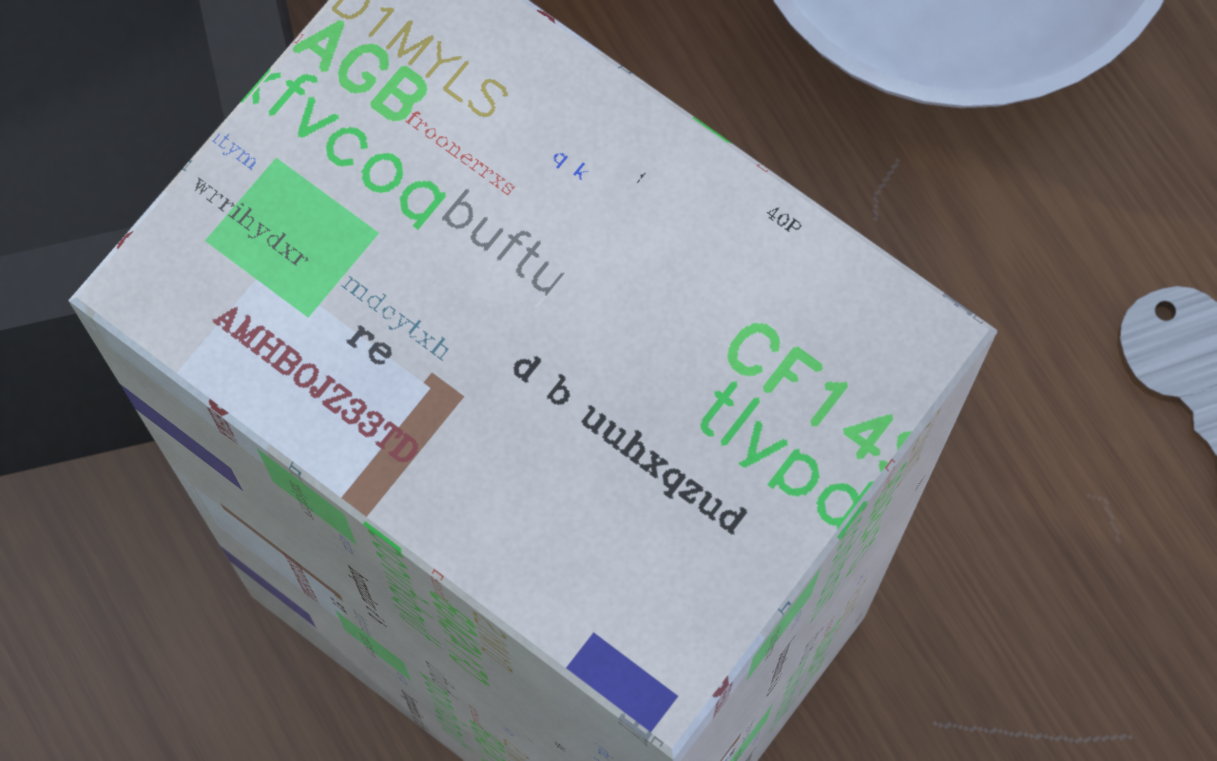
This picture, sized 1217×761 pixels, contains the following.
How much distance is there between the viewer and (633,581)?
0.990 feet

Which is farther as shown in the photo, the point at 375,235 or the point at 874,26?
the point at 874,26

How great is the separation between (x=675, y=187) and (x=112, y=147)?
208 millimetres

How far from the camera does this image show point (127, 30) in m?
0.50

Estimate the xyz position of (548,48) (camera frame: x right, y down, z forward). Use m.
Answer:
(-0.007, -0.041, 0.321)

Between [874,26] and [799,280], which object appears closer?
[799,280]

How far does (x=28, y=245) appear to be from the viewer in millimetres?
490

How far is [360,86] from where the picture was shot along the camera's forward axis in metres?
0.32

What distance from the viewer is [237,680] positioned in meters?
0.47

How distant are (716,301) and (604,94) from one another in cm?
3.0

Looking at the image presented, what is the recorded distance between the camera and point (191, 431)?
1.106ft

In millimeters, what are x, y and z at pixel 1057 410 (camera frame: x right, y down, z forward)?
(83, 6, 484)

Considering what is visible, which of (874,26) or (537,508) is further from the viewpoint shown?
(874,26)

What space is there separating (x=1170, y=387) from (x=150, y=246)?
9.12 inches

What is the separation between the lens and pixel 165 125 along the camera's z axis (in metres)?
0.50

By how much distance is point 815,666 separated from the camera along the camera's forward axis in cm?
43.3

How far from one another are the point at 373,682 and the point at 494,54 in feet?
0.55
